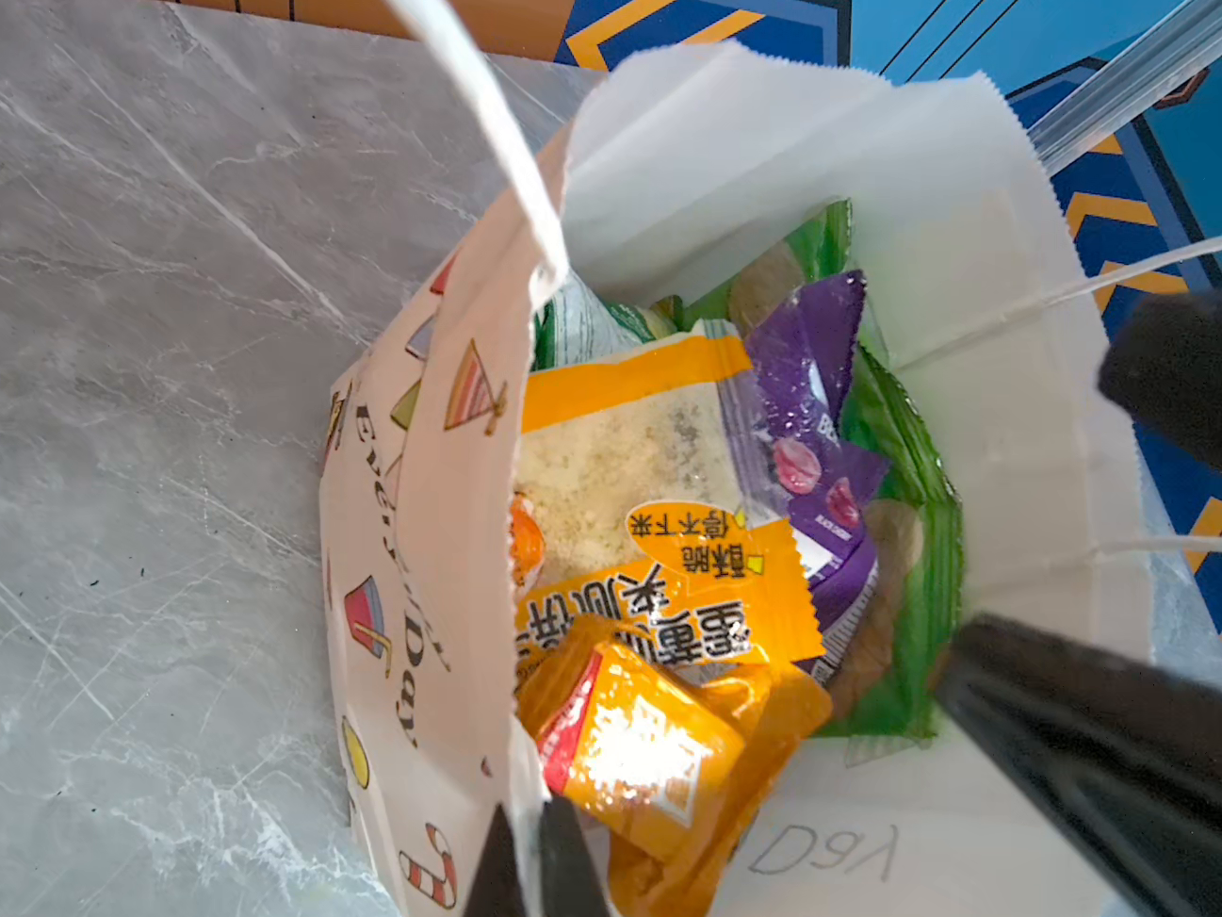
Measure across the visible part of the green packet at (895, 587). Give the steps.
Physical size ≈ 10.2 cm
Opposite edges: (885, 735), (908, 397)
Size in pixels = √((908 - 885)² + (735 - 397)²) = 339 px
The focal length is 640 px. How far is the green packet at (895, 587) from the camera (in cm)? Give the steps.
Depth = focal length × physical size / size in pixels = 640 × 10.2 / 339 = 19.3 cm
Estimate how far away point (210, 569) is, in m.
0.322
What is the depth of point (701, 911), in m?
0.136
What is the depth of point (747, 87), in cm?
13.0
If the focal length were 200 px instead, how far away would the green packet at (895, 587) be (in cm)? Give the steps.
Depth = focal length × physical size / size in pixels = 200 × 10.2 / 339 = 6.0 cm
